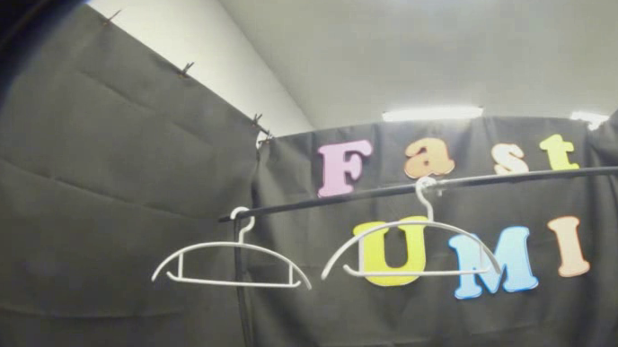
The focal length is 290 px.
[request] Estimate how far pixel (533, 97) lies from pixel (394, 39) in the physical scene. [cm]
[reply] The Euclidean distance from pixel (394, 39) to pixel (533, 97) measures 149.1 centimeters.
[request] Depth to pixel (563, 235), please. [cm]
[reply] Looking through the camera, pixel (563, 235) is about 74.0 centimeters away.
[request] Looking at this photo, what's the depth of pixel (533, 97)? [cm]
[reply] Pixel (533, 97) sits 211.9 centimeters from the camera.
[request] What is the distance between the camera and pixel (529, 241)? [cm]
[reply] Pixel (529, 241) sits 81.6 centimeters from the camera.
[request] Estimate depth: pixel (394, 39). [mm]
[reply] The distance between the lens and pixel (394, 39) is 2179 millimeters.
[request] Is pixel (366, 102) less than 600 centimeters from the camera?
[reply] yes
